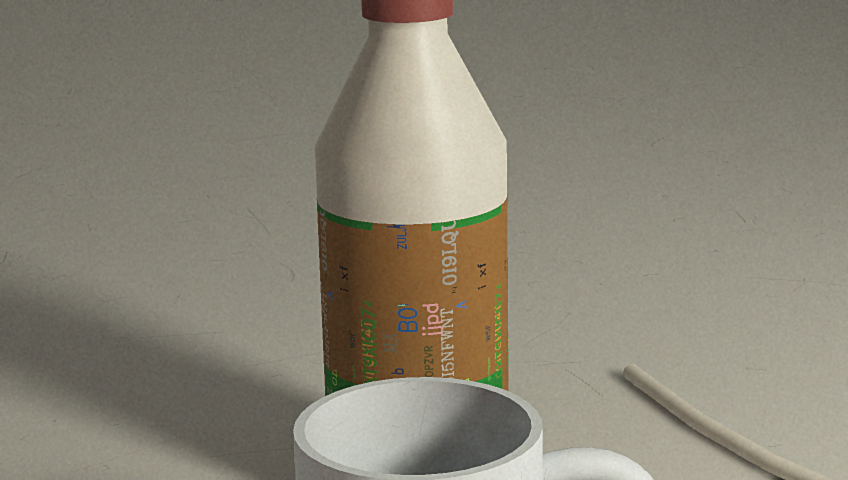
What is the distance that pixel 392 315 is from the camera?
555mm

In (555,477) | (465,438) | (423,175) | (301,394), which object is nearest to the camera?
(555,477)

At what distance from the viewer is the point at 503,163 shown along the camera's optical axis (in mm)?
561

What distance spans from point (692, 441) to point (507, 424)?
0.183 meters

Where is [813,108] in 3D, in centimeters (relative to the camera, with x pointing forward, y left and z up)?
(114.7, -26.4, 8.9)

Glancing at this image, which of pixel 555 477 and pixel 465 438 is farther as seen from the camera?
pixel 465 438

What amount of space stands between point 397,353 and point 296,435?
4.14 inches

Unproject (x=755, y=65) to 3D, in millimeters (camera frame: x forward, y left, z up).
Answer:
(1281, -251, 132)

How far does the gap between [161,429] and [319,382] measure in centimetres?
7.5

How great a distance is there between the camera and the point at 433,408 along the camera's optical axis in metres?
0.494

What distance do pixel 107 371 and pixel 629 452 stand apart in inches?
9.13

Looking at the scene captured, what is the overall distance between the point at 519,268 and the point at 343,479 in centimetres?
41.5

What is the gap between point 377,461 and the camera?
0.497m

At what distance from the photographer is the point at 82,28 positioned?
4.875 ft

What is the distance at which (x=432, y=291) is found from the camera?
0.552 meters

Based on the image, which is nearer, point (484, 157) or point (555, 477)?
point (555, 477)

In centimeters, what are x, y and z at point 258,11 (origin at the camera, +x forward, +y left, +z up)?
(154.7, 15.2, 20.9)

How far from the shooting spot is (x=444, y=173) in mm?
541

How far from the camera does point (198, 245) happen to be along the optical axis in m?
0.890

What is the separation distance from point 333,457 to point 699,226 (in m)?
0.456

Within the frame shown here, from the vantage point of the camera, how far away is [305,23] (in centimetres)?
148.6

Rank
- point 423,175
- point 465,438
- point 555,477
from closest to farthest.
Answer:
point 555,477 → point 465,438 → point 423,175

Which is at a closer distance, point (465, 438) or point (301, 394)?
point (465, 438)
